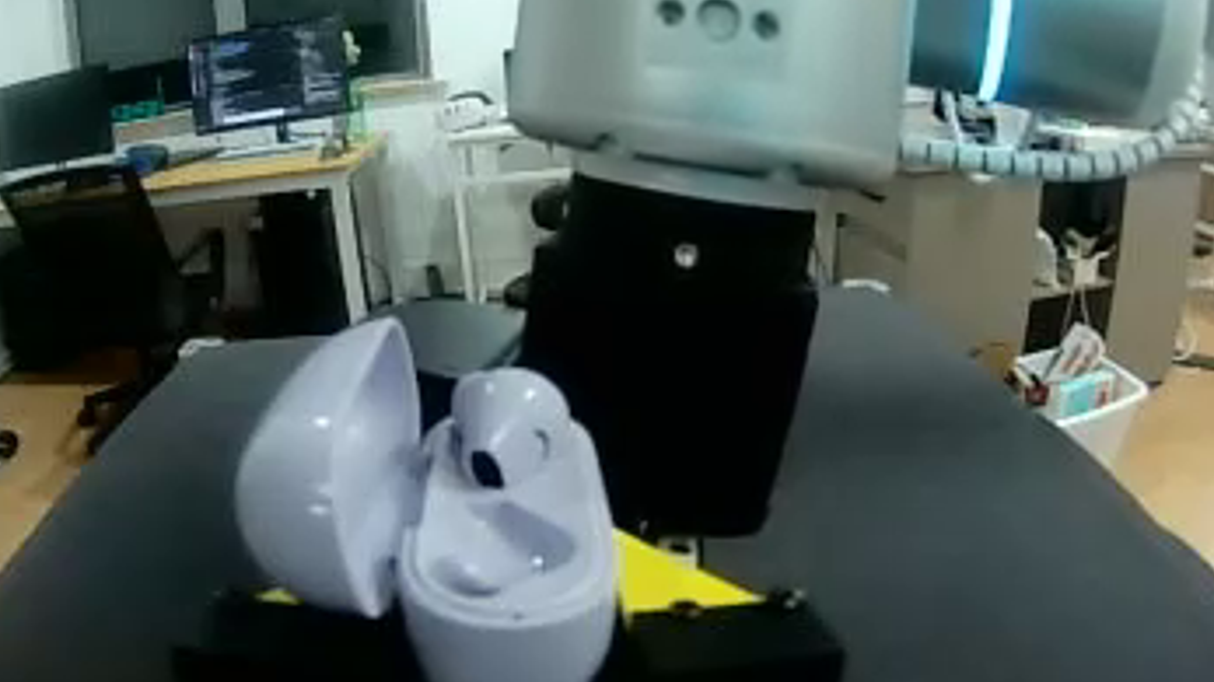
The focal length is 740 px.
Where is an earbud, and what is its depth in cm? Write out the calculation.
Location: (509, 414)
Edges: (455, 434), (570, 419)
Size in pixels = sqrt((570 - 455)^2 + (434 - 419)^2) = 116 px
True size: about 1.5 cm
Distance = focal length * true size / size in pixels = 740 * 1.5 / 116 = 9.6 cm
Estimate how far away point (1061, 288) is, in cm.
140.7
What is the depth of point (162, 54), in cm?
288.1
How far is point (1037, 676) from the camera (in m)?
0.211
